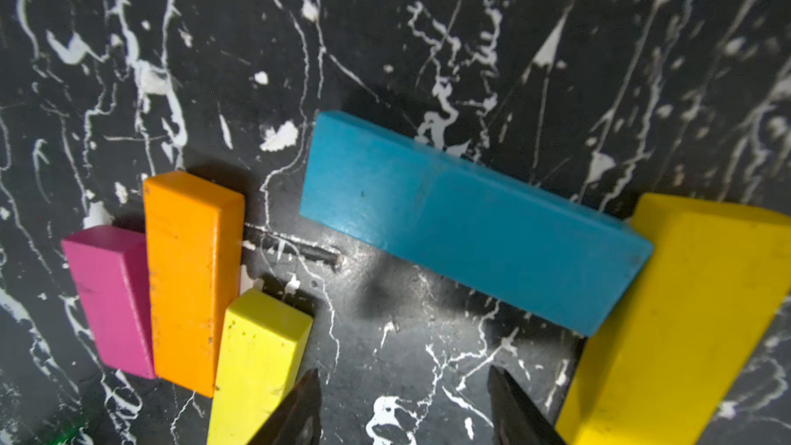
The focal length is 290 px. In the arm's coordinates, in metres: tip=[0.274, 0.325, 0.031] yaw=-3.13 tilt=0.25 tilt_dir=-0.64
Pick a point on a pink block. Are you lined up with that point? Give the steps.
Pink block: pixel (112, 301)
Going straight down, the gripper lands at: (418, 345)
Offset right in the picture ≈ -0.124 m
Offset up in the picture ≈ 0.010 m
Picture right, in the arm's axes = (cos(yaw), sin(yaw)) = (cos(-3.13), sin(-3.13)) = (-1.000, -0.012)
Picture up, in the arm's axes = (-sin(yaw), cos(yaw)) = (0.012, -1.000)
Move = offset right × picture right + offset up × picture up = -0.124 × (-1.000, -0.012) + 0.010 × (0.012, -1.000) = (0.124, -0.009) m
New position = tip + move = (0.274, 0.325) + (0.124, -0.009) = (0.398, 0.316) m
Length of the move = √(0.124² + (-0.009)²) = 0.124 m
Lined up (within 0.02 m)? 0.124 ≥ 0.02, so no
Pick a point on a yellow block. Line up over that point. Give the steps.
Yellow block: pixel (681, 327)
Going straight down, the gripper lands at: (418, 345)
Offset right in the picture ≈ 0.069 m
Offset up in the picture ≈ 0.031 m
Picture right, in the arm's axes = (cos(yaw), sin(yaw)) = (cos(-3.13), sin(-3.13)) = (-1.000, -0.012)
Picture up, in the arm's axes = (-sin(yaw), cos(yaw)) = (0.012, -1.000)
Move = offset right × picture right + offset up × picture up = 0.069 × (-1.000, -0.012) + 0.031 × (0.012, -1.000) = (-0.069, -0.032) m
New position = tip + move = (0.274, 0.325) + (-0.069, -0.032) = (0.205, 0.293) m
Length of the move = √((-0.069)² + (-0.032)²) = 0.076 m
Lined up before the move (within 0.02 m)? 0.076 ≥ 0.02, so no
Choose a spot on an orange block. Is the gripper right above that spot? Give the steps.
Orange block: pixel (191, 277)
Going straight down, the gripper lands at: (418, 345)
Offset right in the picture ≈ -0.082 m
Offset up in the picture ≈ 0.025 m
Picture right, in the arm's axes = (cos(yaw), sin(yaw)) = (cos(-3.13), sin(-3.13)) = (-1.000, -0.012)
Picture up, in the arm's axes = (-sin(yaw), cos(yaw)) = (0.012, -1.000)
Move = offset right × picture right + offset up × picture up = -0.082 × (-1.000, -0.012) + 0.025 × (0.012, -1.000) = (0.082, -0.024) m
New position = tip + move = (0.274, 0.325) + (0.082, -0.024) = (0.356, 0.301) m
Length of the move = √(0.082² + (-0.024)²) = 0.085 m
Lined up (within 0.02 m)? 0.085 ≥ 0.02, so no
